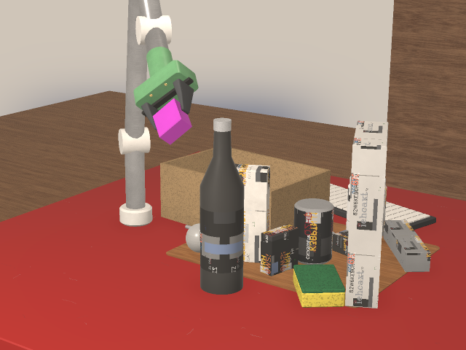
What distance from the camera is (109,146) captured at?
6126 mm

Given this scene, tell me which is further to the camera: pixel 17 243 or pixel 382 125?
pixel 17 243

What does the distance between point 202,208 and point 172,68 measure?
0.243m

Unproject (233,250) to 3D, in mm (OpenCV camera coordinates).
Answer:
(1, 129, 1539)

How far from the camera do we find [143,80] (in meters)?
1.777

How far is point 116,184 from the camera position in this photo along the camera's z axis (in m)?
2.169

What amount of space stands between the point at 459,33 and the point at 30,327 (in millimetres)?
3381

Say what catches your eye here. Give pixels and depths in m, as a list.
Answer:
- box [366,214]: 1.460 m

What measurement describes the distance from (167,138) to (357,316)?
430 millimetres

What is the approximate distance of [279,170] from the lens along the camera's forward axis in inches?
76.84

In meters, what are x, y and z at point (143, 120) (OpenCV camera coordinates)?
(-0.182, -0.111, 1.831)

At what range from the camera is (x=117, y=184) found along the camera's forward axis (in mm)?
2169

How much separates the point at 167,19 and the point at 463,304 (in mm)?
728

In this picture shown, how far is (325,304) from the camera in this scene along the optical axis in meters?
1.504

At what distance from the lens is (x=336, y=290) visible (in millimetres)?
1498

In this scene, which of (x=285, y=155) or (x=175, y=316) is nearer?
(x=175, y=316)

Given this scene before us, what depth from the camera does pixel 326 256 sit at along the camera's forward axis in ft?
5.529

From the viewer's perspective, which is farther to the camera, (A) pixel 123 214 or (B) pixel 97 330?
(A) pixel 123 214
